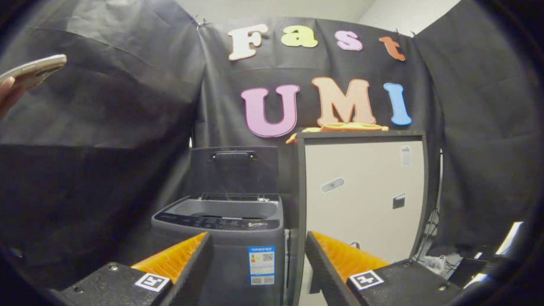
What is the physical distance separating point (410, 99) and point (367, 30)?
659 mm

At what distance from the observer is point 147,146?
59.6 cm

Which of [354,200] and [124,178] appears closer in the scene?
[354,200]

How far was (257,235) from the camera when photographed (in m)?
0.415

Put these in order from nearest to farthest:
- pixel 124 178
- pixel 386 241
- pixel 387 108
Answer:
pixel 386 241, pixel 124 178, pixel 387 108

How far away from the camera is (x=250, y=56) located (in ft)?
3.281

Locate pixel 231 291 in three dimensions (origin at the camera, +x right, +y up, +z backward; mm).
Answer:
(-105, -433, -384)

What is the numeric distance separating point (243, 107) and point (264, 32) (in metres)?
0.636

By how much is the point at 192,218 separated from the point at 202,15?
1.560 meters

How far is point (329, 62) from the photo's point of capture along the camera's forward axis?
0.968 m

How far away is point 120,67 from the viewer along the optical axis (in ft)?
1.367

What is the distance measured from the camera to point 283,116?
3.159ft

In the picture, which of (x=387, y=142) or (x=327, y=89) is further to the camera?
(x=327, y=89)

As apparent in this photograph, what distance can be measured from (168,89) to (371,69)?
3.604 ft

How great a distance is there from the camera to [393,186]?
39.5cm

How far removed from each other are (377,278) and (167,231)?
1.709 feet

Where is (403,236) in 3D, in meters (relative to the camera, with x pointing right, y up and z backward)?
(0.358, -0.253, -0.381)

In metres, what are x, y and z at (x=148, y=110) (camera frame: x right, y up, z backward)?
(-0.447, 0.178, -0.583)

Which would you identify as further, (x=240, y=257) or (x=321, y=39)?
(x=321, y=39)

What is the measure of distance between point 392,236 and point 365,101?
803 millimetres

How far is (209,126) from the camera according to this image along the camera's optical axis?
930 millimetres

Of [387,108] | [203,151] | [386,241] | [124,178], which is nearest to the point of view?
[386,241]

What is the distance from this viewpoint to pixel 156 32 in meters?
0.572
